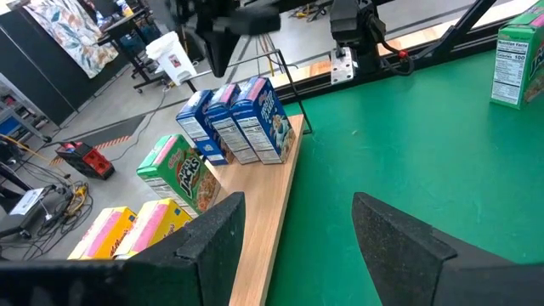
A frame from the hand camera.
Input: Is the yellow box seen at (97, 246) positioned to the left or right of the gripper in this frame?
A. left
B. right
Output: A. left
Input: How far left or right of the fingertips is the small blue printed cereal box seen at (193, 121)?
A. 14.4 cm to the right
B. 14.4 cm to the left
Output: B. 14.4 cm to the left
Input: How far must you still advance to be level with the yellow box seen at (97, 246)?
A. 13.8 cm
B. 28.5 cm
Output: A. 13.8 cm
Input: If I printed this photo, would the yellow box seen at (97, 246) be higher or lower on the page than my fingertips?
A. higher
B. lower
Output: B. lower
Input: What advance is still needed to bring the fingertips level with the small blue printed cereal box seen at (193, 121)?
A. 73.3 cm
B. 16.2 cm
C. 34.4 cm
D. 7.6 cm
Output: C. 34.4 cm
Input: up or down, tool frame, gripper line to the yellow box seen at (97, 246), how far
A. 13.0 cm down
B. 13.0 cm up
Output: A. 13.0 cm down
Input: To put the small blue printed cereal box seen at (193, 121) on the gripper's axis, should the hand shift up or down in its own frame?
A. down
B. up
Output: A. down
